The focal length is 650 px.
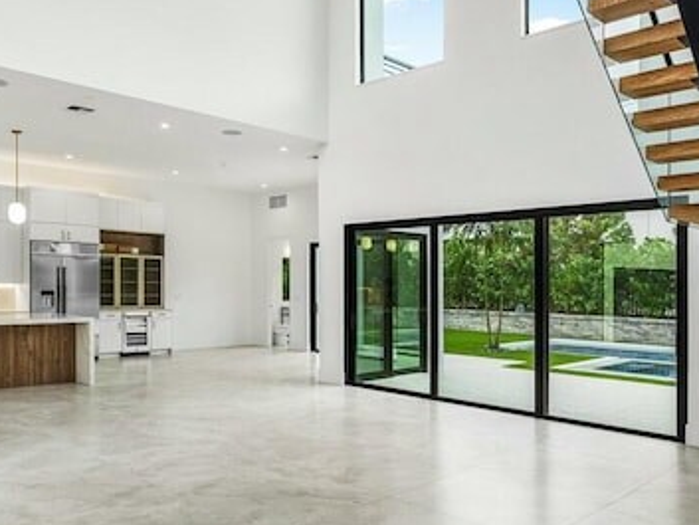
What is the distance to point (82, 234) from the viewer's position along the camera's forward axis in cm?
1062

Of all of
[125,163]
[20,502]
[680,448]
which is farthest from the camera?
[125,163]

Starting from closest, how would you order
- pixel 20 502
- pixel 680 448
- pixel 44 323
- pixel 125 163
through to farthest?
pixel 20 502
pixel 680 448
pixel 44 323
pixel 125 163

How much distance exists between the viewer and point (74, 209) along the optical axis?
10544 mm

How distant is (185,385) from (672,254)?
18.6 feet

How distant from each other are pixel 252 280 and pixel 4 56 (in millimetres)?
8259

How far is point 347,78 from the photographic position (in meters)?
8.45

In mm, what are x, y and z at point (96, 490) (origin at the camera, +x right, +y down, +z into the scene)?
(-1591, 1427, 3904)

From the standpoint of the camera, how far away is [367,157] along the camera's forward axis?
8150 mm

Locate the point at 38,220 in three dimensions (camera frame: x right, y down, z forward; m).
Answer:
(-4.94, -0.66, 10.08)

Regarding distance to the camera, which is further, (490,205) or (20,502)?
(490,205)

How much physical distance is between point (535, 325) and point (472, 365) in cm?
98

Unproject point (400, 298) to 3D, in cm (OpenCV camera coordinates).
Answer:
(61, 45, 803)

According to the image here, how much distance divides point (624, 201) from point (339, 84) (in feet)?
13.2

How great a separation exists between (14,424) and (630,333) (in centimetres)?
565

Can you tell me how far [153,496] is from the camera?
3.82m

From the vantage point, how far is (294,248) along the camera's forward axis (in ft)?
41.9

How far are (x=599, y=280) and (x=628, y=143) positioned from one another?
1229 millimetres

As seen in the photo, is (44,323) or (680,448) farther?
(44,323)

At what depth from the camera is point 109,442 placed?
512 centimetres

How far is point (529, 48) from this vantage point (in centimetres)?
668

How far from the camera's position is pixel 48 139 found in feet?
28.6

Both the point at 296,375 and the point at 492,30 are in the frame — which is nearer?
the point at 492,30
